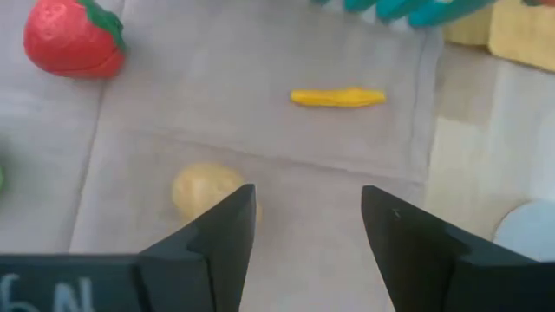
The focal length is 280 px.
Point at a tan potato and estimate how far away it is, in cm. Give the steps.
Location: (206, 188)
Edge pixels: (173, 204), (227, 167)
Apparent size = √((227 − 173)² + (204 − 167)²) = 65 px
Physical size ≈ 3.9 cm
Distance = focal length × physical size ÷ apparent size = 280 × 3.9 ÷ 65 = 16.8 cm
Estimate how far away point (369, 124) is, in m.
0.213
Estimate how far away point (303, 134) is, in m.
0.202
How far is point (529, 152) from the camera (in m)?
0.243
